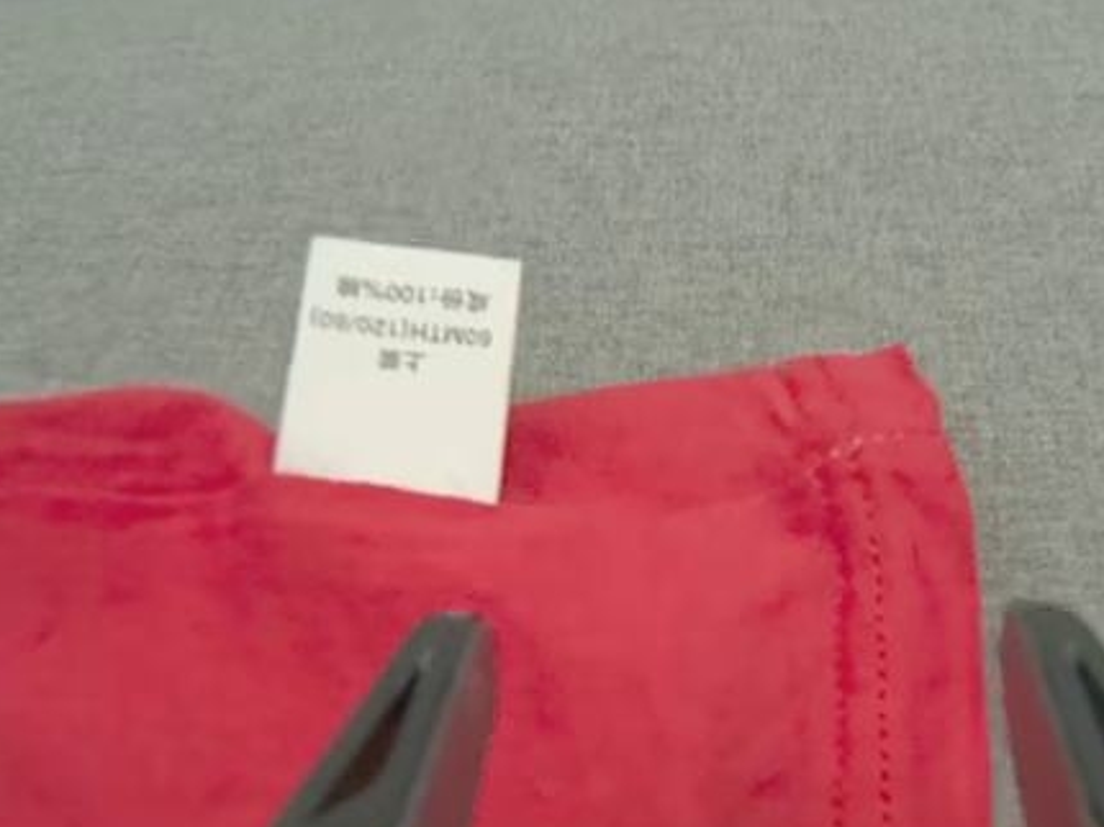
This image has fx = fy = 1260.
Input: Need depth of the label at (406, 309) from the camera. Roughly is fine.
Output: Approx. 6 in
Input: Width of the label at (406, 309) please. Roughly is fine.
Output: Approx. 1 in
